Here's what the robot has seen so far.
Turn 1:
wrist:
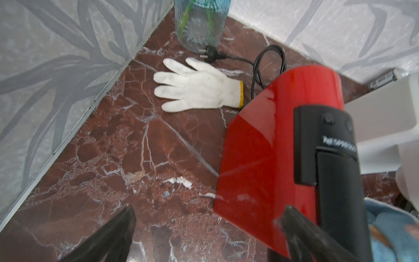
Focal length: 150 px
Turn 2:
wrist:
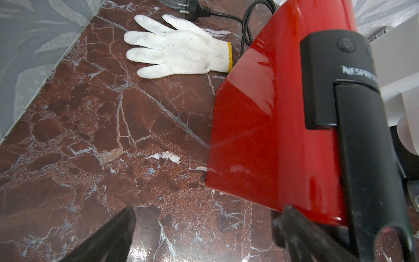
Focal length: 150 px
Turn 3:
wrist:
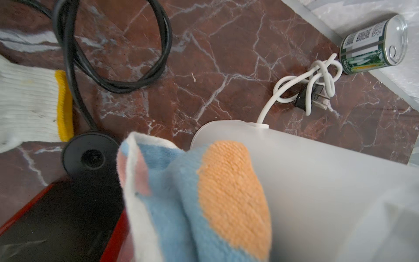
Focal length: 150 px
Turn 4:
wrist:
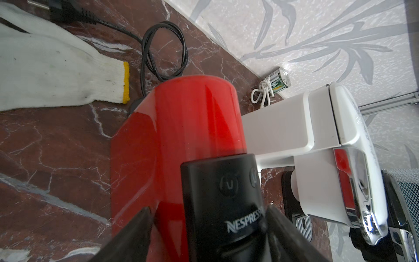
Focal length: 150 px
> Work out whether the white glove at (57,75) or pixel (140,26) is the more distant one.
pixel (140,26)
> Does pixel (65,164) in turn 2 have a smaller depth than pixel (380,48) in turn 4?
Yes.
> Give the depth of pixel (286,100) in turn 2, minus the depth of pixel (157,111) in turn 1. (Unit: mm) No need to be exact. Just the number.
-199
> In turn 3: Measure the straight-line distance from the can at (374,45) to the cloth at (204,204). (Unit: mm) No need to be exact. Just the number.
380
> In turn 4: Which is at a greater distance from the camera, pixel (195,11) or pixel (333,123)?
pixel (195,11)
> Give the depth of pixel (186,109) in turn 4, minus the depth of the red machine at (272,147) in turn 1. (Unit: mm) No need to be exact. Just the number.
-77
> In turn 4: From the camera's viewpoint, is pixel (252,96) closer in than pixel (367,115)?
Yes.
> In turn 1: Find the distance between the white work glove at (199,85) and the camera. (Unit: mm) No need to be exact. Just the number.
347
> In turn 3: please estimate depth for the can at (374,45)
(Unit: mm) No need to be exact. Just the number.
249
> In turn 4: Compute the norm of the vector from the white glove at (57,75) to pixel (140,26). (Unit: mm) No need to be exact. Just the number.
176
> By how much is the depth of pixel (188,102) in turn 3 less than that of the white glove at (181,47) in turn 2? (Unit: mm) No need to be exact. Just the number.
85
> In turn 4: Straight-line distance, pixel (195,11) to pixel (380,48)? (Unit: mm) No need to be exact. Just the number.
569
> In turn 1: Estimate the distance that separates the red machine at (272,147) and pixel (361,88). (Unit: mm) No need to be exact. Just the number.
537
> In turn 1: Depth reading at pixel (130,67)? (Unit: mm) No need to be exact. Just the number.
335
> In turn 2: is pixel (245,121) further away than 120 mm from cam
Yes.
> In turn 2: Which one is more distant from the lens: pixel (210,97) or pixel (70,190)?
pixel (210,97)
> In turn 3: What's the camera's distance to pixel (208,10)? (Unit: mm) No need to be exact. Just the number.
201
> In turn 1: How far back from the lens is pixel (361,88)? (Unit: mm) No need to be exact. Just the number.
469
